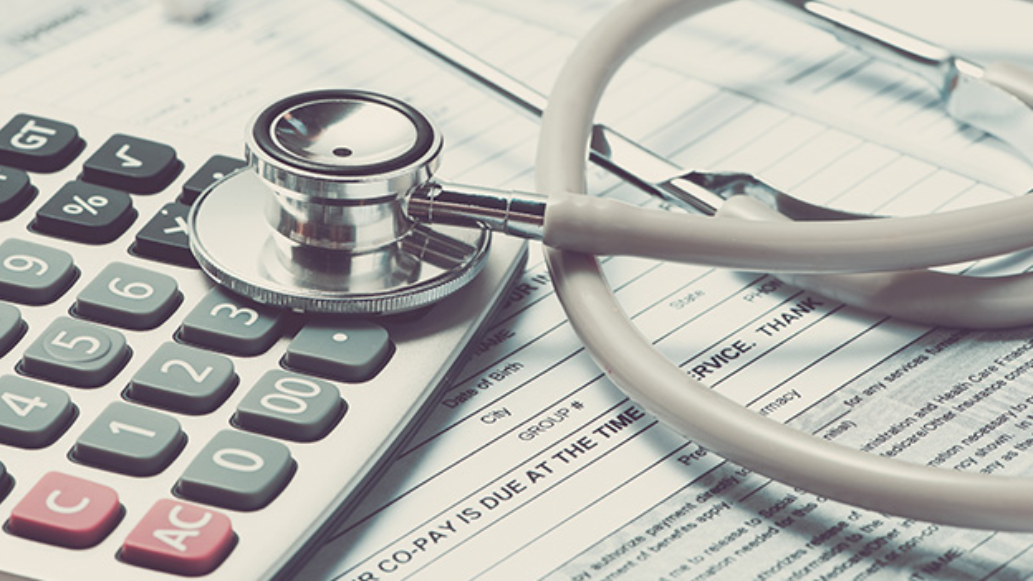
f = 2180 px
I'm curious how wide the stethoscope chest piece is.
44 mm

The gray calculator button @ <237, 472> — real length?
16 mm

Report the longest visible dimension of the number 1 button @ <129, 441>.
15 mm

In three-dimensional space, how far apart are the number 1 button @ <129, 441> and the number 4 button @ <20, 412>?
17 mm

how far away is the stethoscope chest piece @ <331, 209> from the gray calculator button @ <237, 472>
48 mm

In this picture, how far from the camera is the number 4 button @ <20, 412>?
305 mm

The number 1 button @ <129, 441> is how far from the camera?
301 mm

